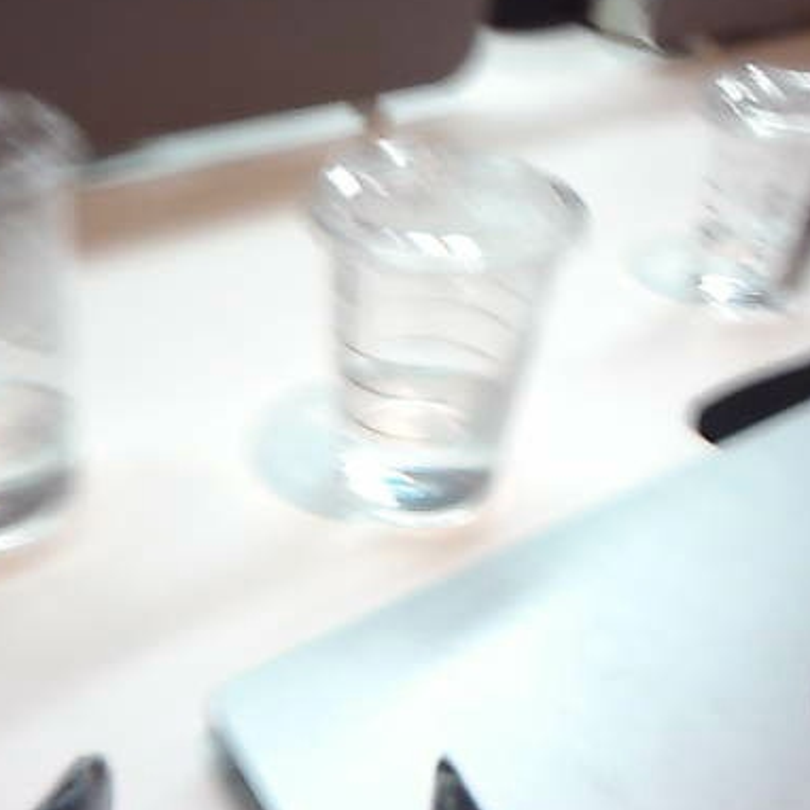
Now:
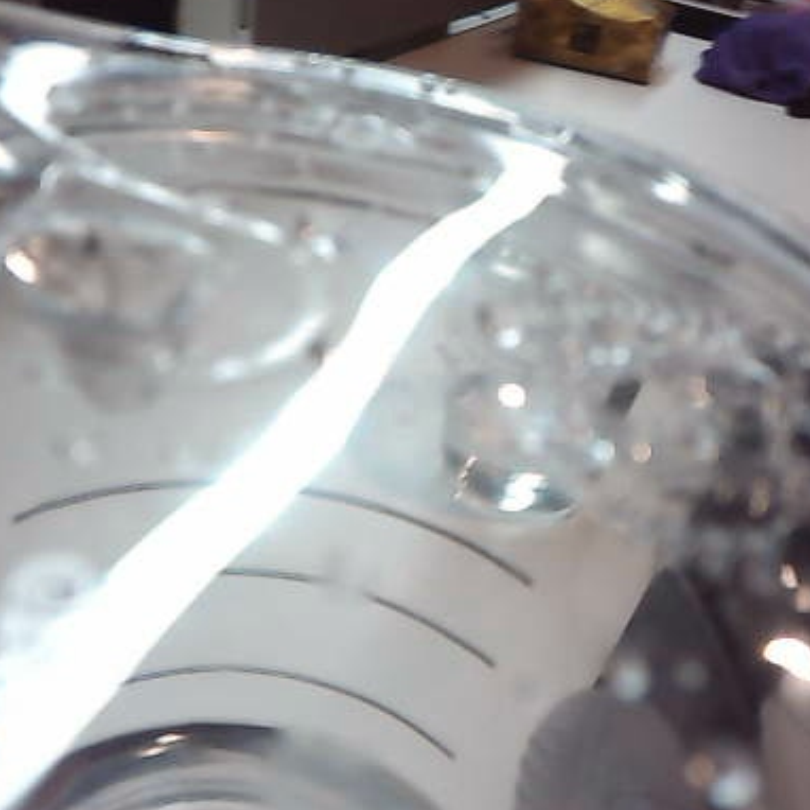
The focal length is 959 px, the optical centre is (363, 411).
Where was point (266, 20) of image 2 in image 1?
[663, 2]
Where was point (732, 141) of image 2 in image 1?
out of view
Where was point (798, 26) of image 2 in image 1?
out of view
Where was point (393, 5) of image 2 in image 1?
out of view
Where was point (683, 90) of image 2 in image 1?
out of view
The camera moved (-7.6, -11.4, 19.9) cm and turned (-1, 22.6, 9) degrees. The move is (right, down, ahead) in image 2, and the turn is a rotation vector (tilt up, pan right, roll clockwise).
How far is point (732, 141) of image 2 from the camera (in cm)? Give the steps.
In image 1: out of view, so can't triangulate
Estimated depth ~ 80.7 cm
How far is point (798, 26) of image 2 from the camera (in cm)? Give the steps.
In image 1: out of view, so can't triangulate
Estimated depth ~ 93.8 cm
